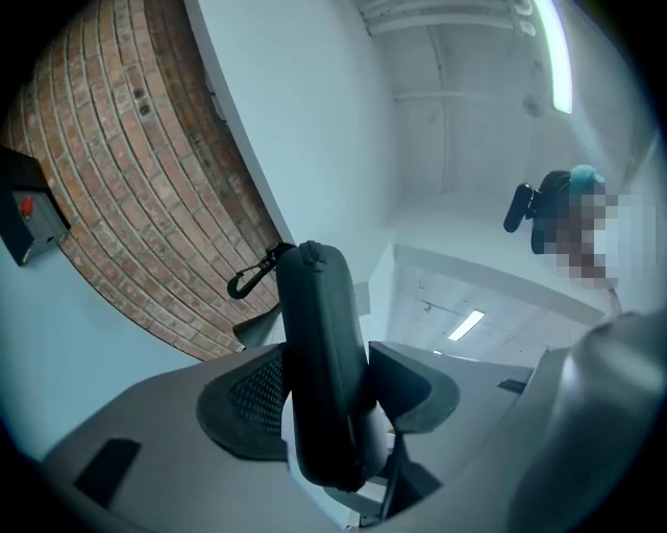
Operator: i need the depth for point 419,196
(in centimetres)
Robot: ~166.4 centimetres
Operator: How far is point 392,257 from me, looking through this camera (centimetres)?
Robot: ~123.2 centimetres
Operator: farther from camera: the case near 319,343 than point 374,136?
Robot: No
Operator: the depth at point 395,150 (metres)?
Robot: ~1.325 metres
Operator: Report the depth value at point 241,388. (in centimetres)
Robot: ~5.7 centimetres
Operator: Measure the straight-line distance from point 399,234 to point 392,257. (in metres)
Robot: ~0.240 metres
